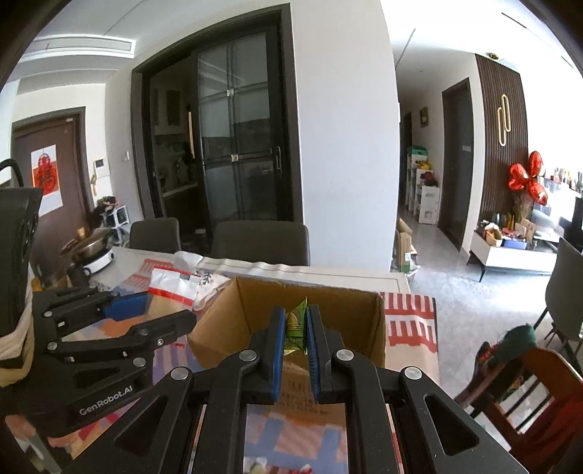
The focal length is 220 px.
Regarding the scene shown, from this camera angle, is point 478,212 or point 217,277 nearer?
point 217,277

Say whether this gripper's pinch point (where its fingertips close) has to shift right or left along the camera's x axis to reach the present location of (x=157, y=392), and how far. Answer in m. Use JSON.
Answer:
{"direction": "left", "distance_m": 0.045}

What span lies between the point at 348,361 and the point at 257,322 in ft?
1.149

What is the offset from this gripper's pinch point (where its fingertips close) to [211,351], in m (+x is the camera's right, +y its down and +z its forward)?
(-0.098, 0.080, 0.100)

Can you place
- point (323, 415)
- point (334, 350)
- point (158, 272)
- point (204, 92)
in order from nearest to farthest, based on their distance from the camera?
point (334, 350)
point (158, 272)
point (323, 415)
point (204, 92)

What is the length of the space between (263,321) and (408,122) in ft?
16.581

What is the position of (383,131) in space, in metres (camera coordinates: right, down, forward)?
(0.511, -0.692, 1.093)

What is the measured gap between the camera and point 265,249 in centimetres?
76.2

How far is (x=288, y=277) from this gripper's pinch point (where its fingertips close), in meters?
0.512

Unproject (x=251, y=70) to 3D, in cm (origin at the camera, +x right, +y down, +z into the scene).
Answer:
(-30.1, -125.2, 116.6)

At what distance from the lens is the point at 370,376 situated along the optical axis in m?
0.063

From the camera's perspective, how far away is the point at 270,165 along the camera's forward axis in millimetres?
1452

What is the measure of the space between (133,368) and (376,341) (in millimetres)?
281

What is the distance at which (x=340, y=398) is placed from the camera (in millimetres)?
64

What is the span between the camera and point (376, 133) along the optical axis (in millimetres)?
1111

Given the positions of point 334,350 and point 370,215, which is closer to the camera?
point 334,350

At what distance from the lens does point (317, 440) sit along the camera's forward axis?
0.760 ft

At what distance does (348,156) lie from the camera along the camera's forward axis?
3.973 feet

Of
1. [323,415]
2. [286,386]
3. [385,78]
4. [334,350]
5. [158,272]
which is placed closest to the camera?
[334,350]

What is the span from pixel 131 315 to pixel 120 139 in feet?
7.888

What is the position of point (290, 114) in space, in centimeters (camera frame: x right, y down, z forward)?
(-2.9, -81.9, 117.0)

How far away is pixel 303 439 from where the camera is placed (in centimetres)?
23.5

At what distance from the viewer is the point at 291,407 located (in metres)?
0.246

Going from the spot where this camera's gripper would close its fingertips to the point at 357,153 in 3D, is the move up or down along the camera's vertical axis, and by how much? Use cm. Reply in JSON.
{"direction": "up", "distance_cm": 60.7}

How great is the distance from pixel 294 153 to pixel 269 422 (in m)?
1.321

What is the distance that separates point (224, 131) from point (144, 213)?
112.9 cm

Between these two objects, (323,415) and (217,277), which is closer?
(323,415)
